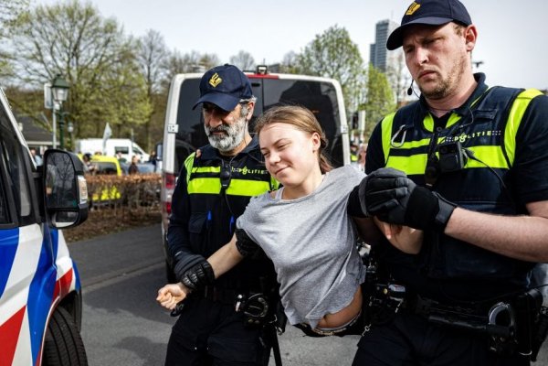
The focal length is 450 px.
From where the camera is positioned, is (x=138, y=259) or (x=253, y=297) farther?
(x=138, y=259)

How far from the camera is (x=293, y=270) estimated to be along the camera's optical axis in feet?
5.24

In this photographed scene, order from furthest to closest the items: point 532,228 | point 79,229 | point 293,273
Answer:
point 79,229 > point 293,273 > point 532,228

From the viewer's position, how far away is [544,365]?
3.37m

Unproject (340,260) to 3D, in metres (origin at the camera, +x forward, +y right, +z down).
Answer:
(1.59, 0.23, 0.27)

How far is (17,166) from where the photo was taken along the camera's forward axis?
193cm

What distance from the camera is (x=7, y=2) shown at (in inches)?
495

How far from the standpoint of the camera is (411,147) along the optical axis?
170 centimetres

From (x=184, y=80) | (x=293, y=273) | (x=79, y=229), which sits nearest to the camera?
(x=293, y=273)

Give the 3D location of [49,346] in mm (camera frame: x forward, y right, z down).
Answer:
(1928, -958, 696)

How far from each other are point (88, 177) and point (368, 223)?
32.2 feet

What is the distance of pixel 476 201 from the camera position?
59.1 inches

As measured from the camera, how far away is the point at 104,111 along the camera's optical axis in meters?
27.9

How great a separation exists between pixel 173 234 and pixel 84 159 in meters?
15.6

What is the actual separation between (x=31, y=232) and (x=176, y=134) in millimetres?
3085

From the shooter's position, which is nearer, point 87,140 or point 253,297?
point 253,297

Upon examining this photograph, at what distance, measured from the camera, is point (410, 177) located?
1665mm

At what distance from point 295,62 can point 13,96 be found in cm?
1666

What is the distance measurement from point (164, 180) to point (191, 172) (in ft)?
8.69

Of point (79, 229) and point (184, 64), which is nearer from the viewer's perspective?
point (79, 229)

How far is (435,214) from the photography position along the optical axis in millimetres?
1387

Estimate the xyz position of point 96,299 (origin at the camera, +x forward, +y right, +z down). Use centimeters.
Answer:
(516, -203, 133)

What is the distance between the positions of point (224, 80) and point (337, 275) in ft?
3.65
